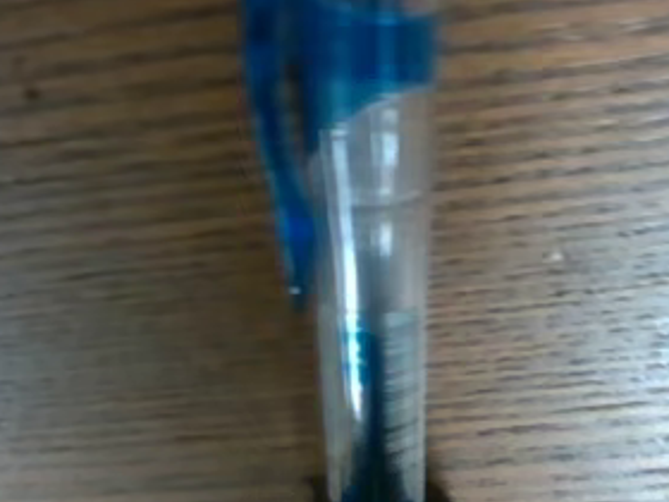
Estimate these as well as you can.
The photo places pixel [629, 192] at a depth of 8 cm.
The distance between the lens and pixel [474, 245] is 8 cm.
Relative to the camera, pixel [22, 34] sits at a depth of 8 cm.
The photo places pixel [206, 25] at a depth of 7 cm.
